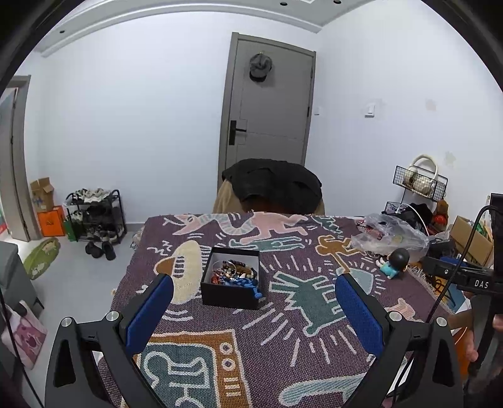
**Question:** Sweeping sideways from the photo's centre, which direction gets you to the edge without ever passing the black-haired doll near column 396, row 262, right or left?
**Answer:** left

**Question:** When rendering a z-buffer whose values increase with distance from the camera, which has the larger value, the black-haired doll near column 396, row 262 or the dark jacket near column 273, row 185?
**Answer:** the dark jacket

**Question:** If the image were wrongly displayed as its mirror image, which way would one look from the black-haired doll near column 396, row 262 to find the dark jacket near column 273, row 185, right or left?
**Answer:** right

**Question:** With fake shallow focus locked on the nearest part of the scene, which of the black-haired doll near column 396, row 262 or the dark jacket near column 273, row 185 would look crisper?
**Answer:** the black-haired doll

